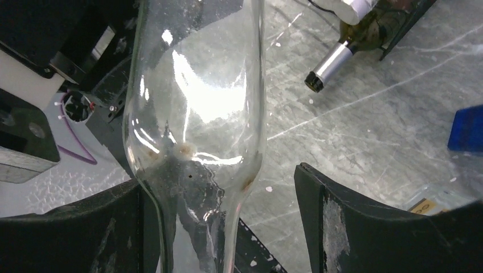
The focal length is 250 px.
Pulling the bottle seen at (364,36) toward the side edge of the photo it's farthest from: left or right?
left
Would the black cap seen at (314,82) be right of centre in a horizontally flipped copy of this image?
no
If the robot was trying to centre the bottle seen at (364,36), did its aim overshoot to the right?
no
If this photo were mirrored side-to-side, on which side of centre would the black cap seen at (314,82) be: right or left?
left
